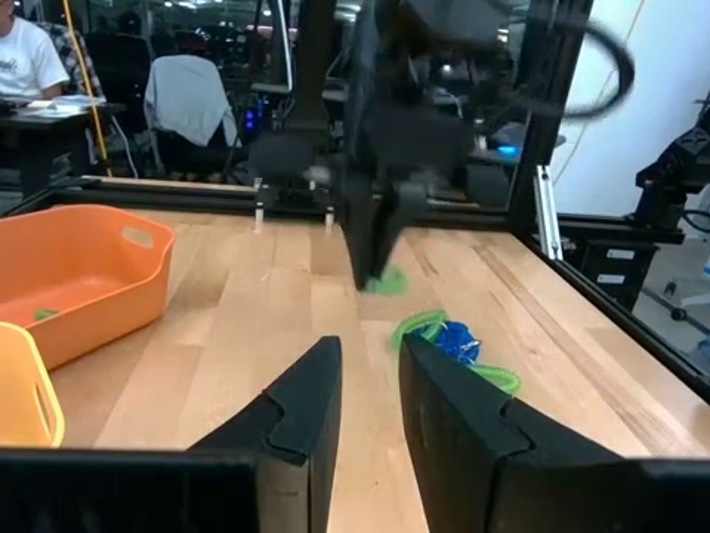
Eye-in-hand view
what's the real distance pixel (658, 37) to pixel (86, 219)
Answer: 2946 millimetres
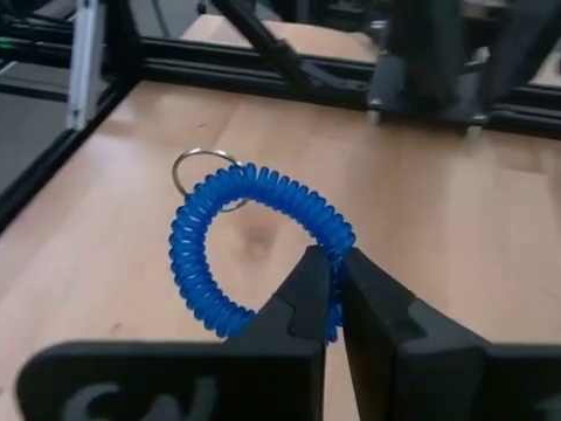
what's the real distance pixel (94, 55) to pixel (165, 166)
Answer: 153 millimetres
